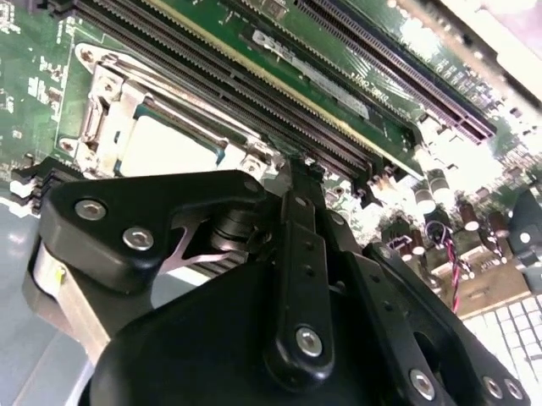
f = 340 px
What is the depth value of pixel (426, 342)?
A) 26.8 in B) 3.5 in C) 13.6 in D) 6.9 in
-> B
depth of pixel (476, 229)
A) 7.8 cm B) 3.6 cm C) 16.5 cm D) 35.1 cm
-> C
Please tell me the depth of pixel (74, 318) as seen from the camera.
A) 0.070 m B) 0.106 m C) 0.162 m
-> A
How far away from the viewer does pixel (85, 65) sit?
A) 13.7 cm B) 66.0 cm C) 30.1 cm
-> A
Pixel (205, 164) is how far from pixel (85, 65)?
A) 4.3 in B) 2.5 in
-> B
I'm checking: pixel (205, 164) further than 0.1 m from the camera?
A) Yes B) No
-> A
